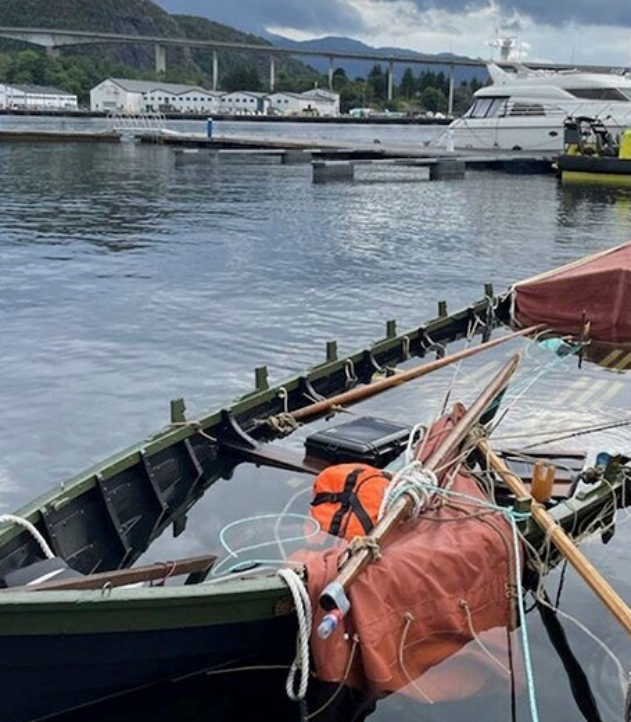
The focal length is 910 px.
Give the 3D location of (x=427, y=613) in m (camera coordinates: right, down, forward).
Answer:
(0.96, 2.16, 7.67)

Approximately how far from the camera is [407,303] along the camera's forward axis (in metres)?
25.9

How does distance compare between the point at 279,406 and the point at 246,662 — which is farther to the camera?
the point at 279,406

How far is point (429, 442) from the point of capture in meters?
10.3

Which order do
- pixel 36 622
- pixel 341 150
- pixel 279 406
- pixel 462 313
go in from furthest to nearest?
pixel 341 150, pixel 462 313, pixel 279 406, pixel 36 622

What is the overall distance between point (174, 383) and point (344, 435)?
6518mm

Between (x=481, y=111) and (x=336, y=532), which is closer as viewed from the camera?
(x=336, y=532)

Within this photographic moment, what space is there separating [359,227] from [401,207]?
869cm

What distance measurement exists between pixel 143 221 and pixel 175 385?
25639 mm

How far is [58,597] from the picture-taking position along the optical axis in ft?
21.1

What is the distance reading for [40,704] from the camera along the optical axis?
7070mm

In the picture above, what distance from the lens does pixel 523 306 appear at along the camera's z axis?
21270mm

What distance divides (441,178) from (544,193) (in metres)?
10.9

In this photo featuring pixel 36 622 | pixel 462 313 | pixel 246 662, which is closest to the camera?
pixel 36 622

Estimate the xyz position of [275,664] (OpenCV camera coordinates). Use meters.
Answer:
(-0.35, 2.62, 7.73)

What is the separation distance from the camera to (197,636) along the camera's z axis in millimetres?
7047

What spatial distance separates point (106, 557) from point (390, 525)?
3.42 m

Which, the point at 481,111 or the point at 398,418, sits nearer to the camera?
the point at 398,418

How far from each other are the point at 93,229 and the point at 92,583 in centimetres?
3327

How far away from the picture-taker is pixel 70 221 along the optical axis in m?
41.0

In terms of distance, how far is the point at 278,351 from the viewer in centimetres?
2020

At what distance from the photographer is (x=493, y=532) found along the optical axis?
846cm

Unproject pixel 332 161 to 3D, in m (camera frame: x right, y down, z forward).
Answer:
(1.26, -14.82, 68.45)
